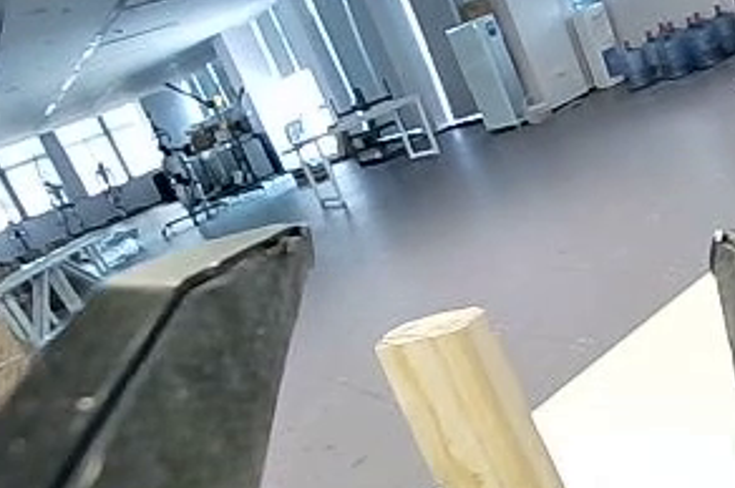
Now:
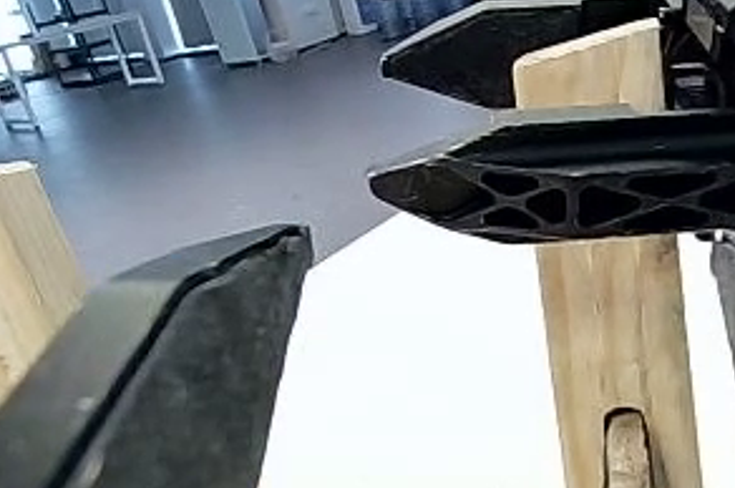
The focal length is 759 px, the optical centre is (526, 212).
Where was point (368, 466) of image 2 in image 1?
out of view
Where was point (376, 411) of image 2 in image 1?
out of view
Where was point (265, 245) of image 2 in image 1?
on the gripper
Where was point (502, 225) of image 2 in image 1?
moved
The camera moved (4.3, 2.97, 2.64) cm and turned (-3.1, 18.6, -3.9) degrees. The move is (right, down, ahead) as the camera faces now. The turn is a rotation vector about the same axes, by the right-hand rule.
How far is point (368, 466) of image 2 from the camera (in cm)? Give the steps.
Same point in image 1: out of view, so can't triangulate
Depth: about 42.4 cm
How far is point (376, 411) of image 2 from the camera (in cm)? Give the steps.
Same point in image 1: out of view, so can't triangulate
Depth: about 46.8 cm
